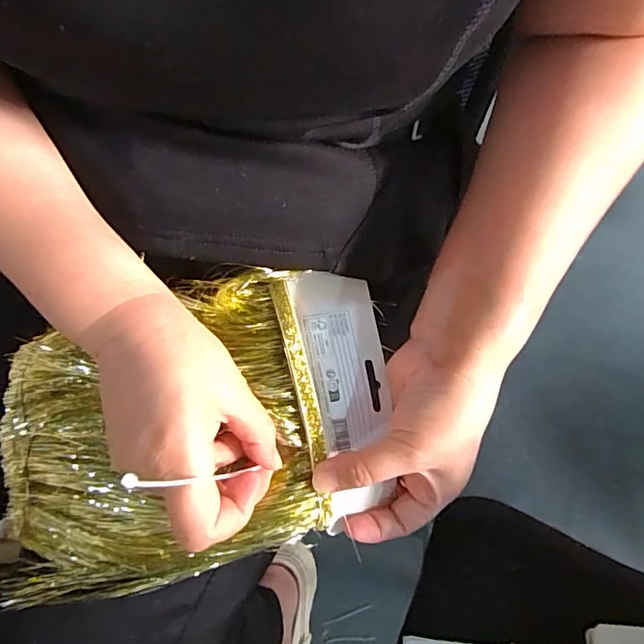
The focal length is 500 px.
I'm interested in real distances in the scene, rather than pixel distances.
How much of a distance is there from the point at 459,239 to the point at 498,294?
0.046 metres

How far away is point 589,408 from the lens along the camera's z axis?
93.8 centimetres

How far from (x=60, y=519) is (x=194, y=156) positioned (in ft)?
0.700

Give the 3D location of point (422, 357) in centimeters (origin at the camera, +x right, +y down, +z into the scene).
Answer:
(5.5, 1.9, 28.8)

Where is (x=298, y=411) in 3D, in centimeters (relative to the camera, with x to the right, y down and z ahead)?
(-1.5, 5.1, 29.0)

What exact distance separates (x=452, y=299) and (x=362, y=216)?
0.252 feet

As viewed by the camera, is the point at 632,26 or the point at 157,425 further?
the point at 632,26

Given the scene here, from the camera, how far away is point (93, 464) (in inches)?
10.56

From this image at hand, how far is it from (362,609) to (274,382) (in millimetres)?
630

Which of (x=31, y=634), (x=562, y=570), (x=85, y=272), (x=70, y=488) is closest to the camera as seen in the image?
(x=85, y=272)

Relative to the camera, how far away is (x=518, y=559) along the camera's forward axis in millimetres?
416

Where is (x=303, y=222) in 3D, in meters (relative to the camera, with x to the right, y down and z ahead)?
(-0.013, -0.062, 0.301)

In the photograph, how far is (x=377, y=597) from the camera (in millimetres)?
767

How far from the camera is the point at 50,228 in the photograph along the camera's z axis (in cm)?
24.0

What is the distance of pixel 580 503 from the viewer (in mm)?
888

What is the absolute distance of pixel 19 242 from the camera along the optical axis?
9.51 inches

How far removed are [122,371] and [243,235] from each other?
0.109m

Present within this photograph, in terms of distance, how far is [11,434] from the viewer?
279 millimetres

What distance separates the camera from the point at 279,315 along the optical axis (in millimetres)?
302

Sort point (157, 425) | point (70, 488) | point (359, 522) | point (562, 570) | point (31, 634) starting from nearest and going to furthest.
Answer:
point (157, 425), point (70, 488), point (359, 522), point (562, 570), point (31, 634)

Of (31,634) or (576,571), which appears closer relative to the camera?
(576,571)

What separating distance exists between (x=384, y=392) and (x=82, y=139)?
0.234 meters

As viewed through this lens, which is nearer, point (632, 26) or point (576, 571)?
point (632, 26)
